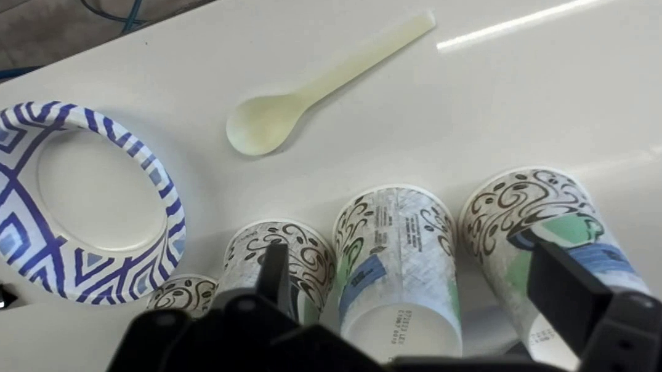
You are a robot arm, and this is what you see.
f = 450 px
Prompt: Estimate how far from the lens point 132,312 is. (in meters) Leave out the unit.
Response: 0.379

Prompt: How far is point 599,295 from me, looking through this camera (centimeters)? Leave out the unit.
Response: 12.4

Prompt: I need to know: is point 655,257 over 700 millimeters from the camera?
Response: no

